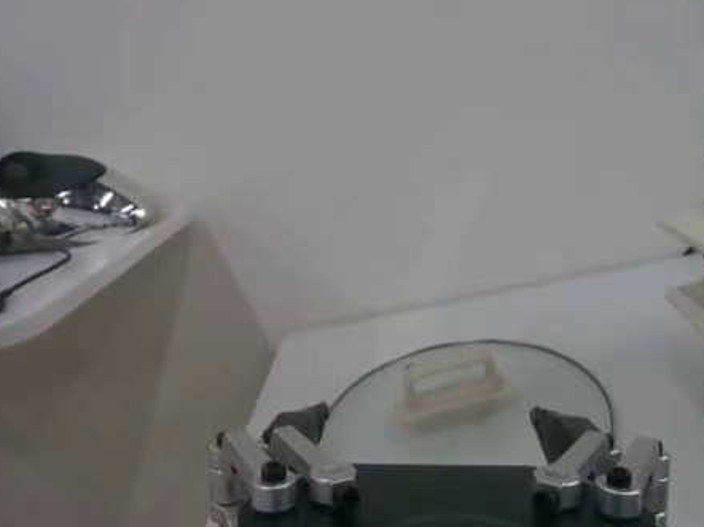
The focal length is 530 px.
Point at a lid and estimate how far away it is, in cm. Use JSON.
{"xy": [435, 409], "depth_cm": 47.8}
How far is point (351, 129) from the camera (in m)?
0.65
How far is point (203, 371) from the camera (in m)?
0.78
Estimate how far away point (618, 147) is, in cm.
66.2
